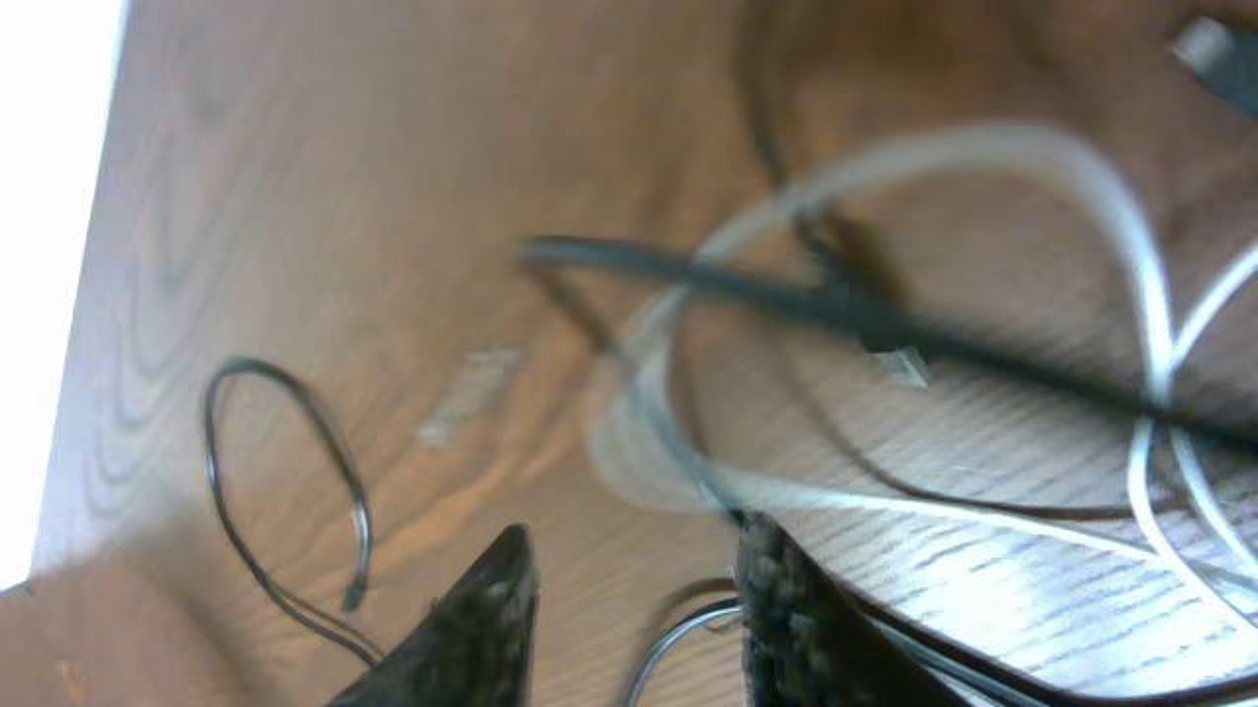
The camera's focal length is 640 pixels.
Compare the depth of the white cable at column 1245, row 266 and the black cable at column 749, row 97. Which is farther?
The black cable.
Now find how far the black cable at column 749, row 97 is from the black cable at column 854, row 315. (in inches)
2.6 in.
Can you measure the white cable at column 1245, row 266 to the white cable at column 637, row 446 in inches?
6.5 in.
